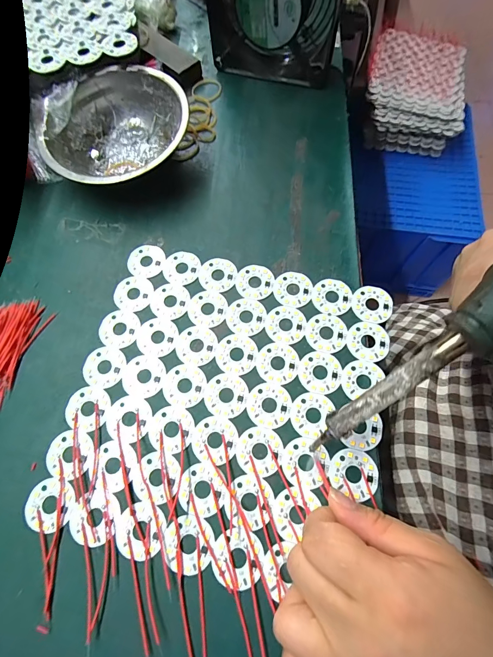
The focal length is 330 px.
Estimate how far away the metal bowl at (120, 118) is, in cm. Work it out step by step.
Edge pixels: (33, 122), (188, 122)
Physical size ~ 13.8 cm
Size in pixels = 188 - 33 = 155 px
Depth = focal length * physical size / size in pixels = 330 * 13.8 / 155 = 29.4 cm
